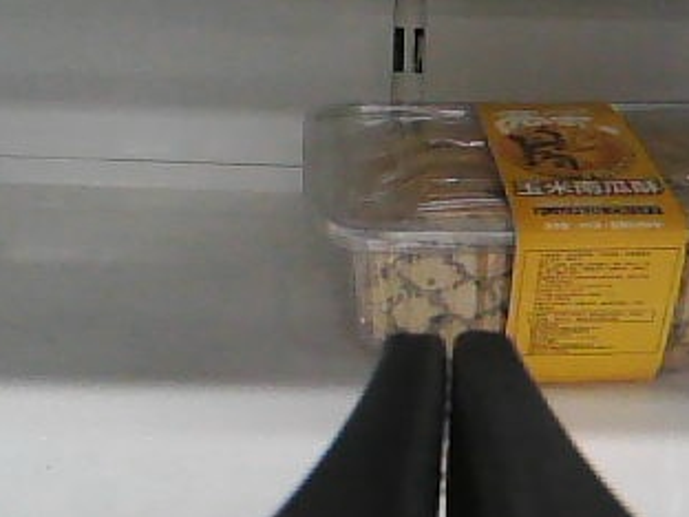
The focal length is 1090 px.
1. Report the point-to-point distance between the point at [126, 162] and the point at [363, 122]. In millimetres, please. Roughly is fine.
About 192 millimetres.
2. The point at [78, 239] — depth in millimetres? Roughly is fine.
About 631 millimetres.
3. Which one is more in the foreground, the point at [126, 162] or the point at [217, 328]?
The point at [217, 328].
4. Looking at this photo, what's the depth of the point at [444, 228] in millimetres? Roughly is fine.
About 449 millimetres.
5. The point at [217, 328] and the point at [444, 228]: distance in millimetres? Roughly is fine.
About 151 millimetres.
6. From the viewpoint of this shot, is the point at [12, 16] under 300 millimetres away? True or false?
False.
